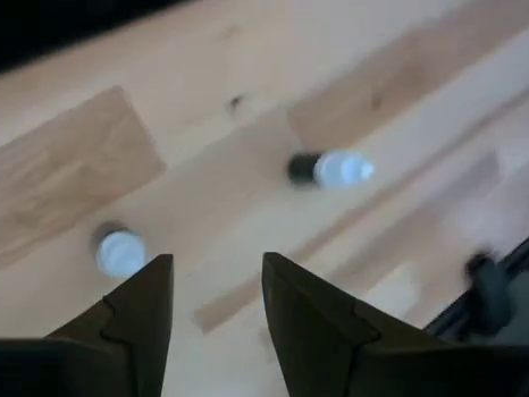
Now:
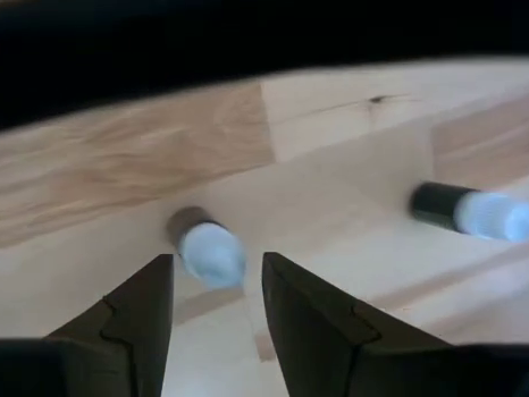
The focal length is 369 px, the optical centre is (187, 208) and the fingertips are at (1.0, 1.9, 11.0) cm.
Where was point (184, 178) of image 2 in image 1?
[95, 201]
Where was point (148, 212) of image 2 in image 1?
[72, 236]
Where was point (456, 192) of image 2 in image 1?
[314, 158]
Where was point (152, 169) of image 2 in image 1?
[69, 200]
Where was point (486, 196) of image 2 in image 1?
[329, 157]
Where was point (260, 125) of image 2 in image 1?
[146, 144]
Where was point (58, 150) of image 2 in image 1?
out of view
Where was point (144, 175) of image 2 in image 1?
[64, 206]
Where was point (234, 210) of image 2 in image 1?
[144, 216]
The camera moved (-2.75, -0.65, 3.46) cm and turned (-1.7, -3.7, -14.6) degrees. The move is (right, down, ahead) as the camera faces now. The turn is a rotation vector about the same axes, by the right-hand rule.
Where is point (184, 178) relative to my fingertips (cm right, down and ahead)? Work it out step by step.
Match in image 1: (95, 201)
Lens distortion: small
With the camera's turn undone = (95, 201) rotated by (1.7, 3.7, 14.6) degrees = (126, 171)
Parallax in x = 126 - 184 = -58 px
Pixels from centre = 126 - 187 = -61 px
Depth = (focal length · move right - pixels from centre · move ahead) / parallax = (369 · (-2.75) - (-61) · 3.46) / (-58) = (-1014.75 - (-211.06)) / (-58) = -803.69 / (-58) = 13.9 cm
Right of the camera = (x - centre x) · depth / focal length = (184 - 187) · 13.9 / 369 = -0.1 cm
Down from the camera = (y - centre y) · depth / focal length = (178 - 208) · 13.9 / 369 = -1.1 cm
Offset = (right, down, depth) - fingertips = (-0.1, -1.1, 13.9) - (1.0, 1.9, 11.0) = (-1.1, -3.0, 2.9) cm
Between the fingers? no
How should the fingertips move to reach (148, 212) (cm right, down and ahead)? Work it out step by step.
Match in image 1: (72, 236)
Lens distortion: small
With the camera's turn undone = (72, 236) rotated by (1.7, 3.7, 14.6) degrees = (96, 198)
Parallax in x = 96 - 148 = -52 px
Pixels from centre = 96 - 187 = -91 px
Depth = (focal length · move right - pixels from centre · move ahead) / parallax = (369 · (-2.75) - (-91) · 3.46) / (-52) = (-1014.75 - (-314.86)) / (-52) = -699.89 / (-52) = 13.5 cm
Right of the camera = (x - centre x) · depth / focal length = (148 - 187) · 13.5 / 369 = -1.4 cm
Down from the camera = (y - centre y) · depth / focal length = (212 - 208) · 13.5 / 369 = 0.1 cm
Offset = (right, down, depth) - fingertips = (-1.4, 0.1, 13.5) - (1.0, 1.9, 11.0) = (-2.4, -1.8, 2.5) cm
Between the fingers? no
